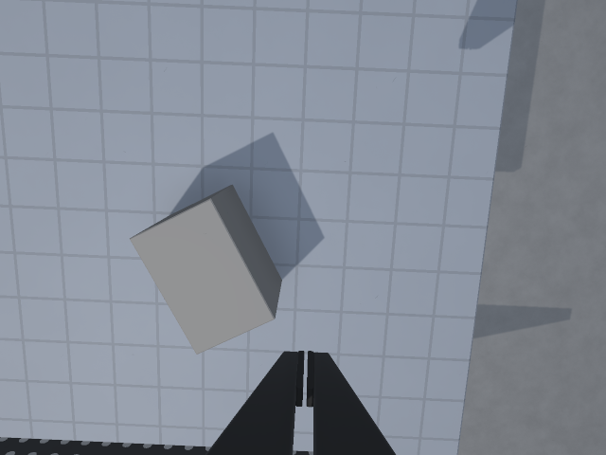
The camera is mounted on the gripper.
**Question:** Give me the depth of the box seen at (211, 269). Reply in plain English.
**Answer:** The distance between the lens and the box seen at (211, 269) is 31.8 cm.

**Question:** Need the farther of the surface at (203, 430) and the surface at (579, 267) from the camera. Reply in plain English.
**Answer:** Looking at the surface at (203, 430) and the surface at (579, 267), the one further back is the surface at (579, 267).

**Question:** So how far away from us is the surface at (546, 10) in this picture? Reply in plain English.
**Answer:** The depth at the surface at (546, 10) is 108.4 cm.

